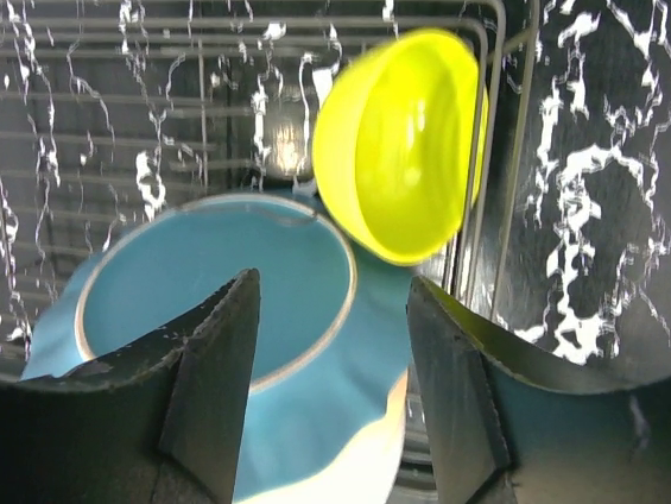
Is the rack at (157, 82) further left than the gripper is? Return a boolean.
true

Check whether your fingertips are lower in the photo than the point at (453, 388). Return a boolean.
false

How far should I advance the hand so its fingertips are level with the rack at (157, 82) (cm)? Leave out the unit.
22.0

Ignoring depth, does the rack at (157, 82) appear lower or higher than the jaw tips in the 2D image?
higher

